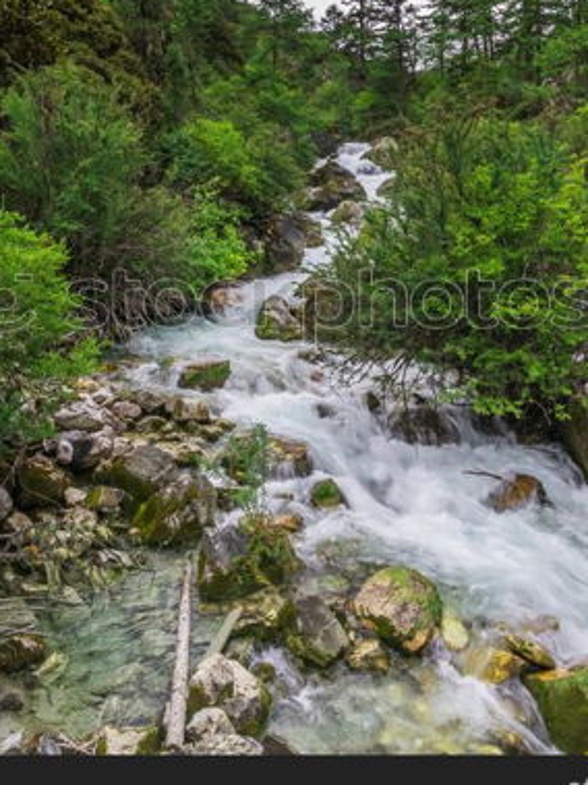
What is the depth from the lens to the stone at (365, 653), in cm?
478.3
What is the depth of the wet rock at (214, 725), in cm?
390.2
